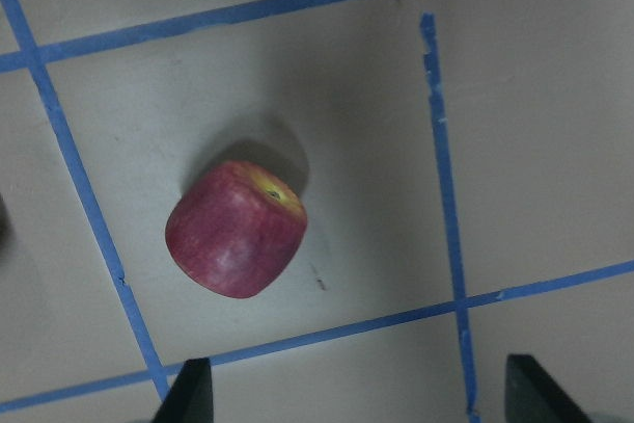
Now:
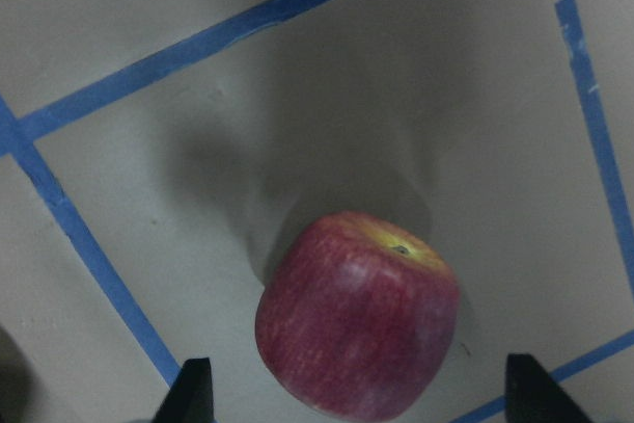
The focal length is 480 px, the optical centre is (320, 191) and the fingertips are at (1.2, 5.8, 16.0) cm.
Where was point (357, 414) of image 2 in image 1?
[214, 283]
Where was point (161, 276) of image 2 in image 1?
[114, 178]
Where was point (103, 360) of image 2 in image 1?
[61, 226]
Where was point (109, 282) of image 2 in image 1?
[77, 172]
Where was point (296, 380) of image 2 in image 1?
[180, 255]
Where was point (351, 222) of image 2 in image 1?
[244, 168]
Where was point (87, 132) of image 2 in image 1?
[83, 67]
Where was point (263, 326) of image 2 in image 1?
[170, 220]
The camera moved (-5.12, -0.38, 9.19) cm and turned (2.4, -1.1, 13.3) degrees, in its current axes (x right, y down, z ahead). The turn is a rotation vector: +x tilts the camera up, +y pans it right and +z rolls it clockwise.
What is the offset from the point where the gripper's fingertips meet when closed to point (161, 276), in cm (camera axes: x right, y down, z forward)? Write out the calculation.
In image 1: (114, 178)
Lens distortion: small
With the camera's turn undone = (114, 178) rotated by (-2.4, 1.1, -13.3) degrees = (129, 244)
Parallax in x = 129 - 161 = -32 px
Pixels from centre = 129 - 320 = -191 px
Depth = (focal length * move right - pixels from centre * move ahead) / parallax = (480 * (-5.12) - (-191) * 9.19) / (-32) = (-2457.6 - (-1755.29)) / (-32) = -702.31 / (-32) = 21.9 cm
Right of the camera = (x - centre x) * depth / focal length = (161 - 320) * 21.9 / 480 = -7.3 cm
Down from the camera = (y - centre y) * depth / focal length = (276 - 191) * 21.9 / 480 = 3.9 cm
Offset = (right, down, depth) - fingertips = (-7.3, 3.9, 21.9) - (1.2, 5.8, 16.0) = (-8.5, -1.9, 5.9) cm
If I closed now, would that point be between the fingertips? no
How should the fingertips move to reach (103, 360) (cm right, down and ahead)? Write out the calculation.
In image 1: (61, 226)
Lens distortion: small
With the camera's turn undone = (61, 226) rotated by (-2.4, 1.1, -13.3) degrees = (88, 303)
Parallax in y = 303 - 360 = -57 px
Pixels from centre = 303 - 191 = 112 px
Depth = (focal length * move down - pixels from centre * move ahead) / parallax = (480 * (-0.38) - 112 * 9.19) / (-57) = (-182.4 - 1029.28) / (-57) = -1211.68 / (-57) = 21.3 cm
Right of the camera = (x - centre x) * depth / focal length = (103 - 320) * 21.3 / 480 = -9.6 cm
Down from the camera = (y - centre y) * depth / focal length = (360 - 191) * 21.3 / 480 = 7.5 cm
Offset = (right, down, depth) - fingertips = (-9.6, 7.5, 21.3) - (1.2, 5.8, 16.0) = (-10.8, 1.7, 5.3) cm
If I closed now, would that point be between the fingertips? no
